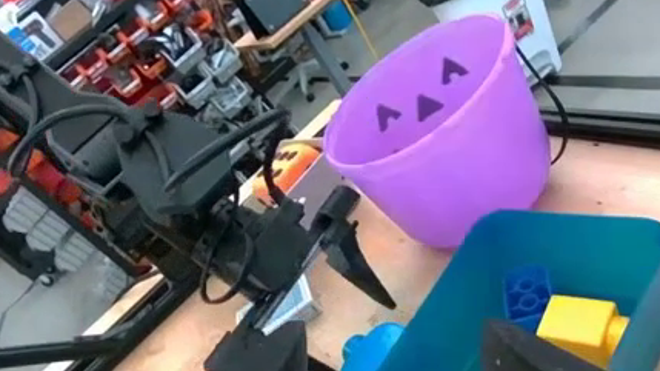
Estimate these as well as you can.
(1) The gripper needs to line up with the yellow brick @ [577, 327]; what side-to-side move does that take?
Solution: right: 4.9in
(2) how much further forward from the fingertips to the yellow brick @ [577, 327]
Solution: 6.3in
